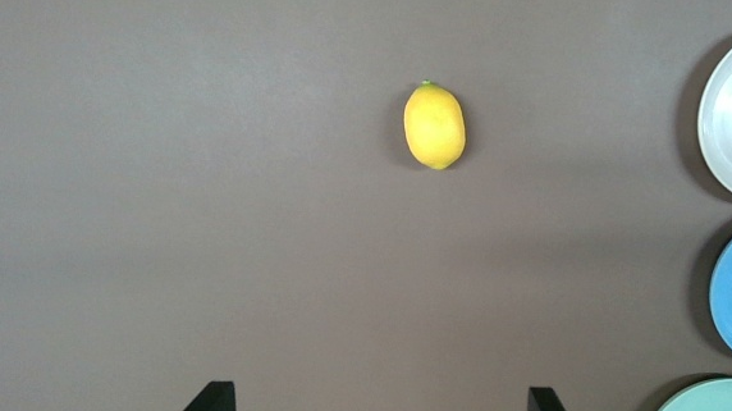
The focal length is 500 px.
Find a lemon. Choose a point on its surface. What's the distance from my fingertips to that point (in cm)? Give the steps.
Where the fingertips would meet: at (382, 410), depth ≈ 16.4 cm
Lemon: at (434, 126), depth ≈ 49.6 cm
Forward = object depth − fingertip depth = 49.6 − 16.4 = 33.2 cm
Right of the fingertips ≈ 3.1 cm
Down from the fingertips ≈ -15.9 cm
Straight-line distance = √(forward² + right² + down²) = √(33.2² + 3.1² + (-15.9)²) = 36.9 cm
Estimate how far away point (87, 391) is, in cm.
62.4
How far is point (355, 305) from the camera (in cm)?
59.9
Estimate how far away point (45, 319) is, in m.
0.61
